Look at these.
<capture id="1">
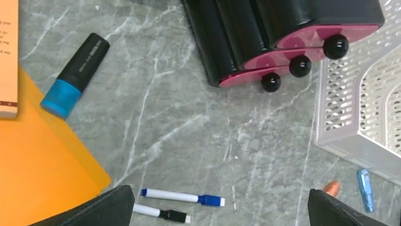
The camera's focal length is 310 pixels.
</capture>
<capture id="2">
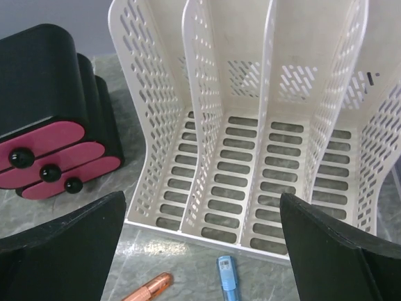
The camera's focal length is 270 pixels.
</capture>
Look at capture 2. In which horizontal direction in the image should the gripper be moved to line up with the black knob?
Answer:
Left.
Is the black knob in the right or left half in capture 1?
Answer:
Right.
